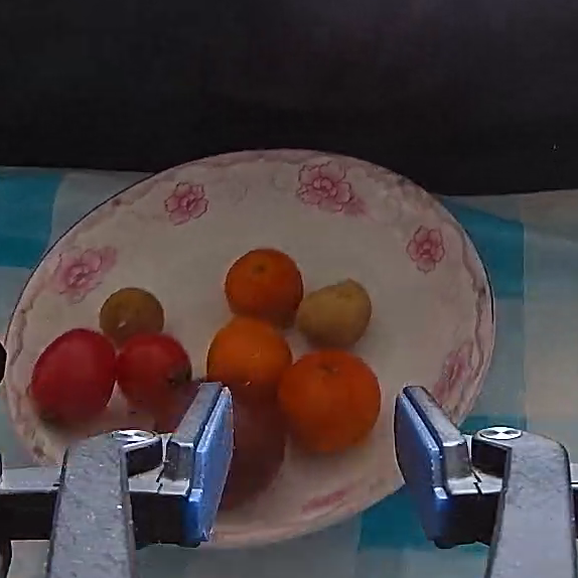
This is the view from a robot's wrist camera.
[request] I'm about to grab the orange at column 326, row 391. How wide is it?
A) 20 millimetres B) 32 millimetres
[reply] B)
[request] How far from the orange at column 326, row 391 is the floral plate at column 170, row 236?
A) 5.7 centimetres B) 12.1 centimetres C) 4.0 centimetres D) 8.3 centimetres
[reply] B)
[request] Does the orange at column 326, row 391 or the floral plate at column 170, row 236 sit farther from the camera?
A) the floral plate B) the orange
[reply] A)
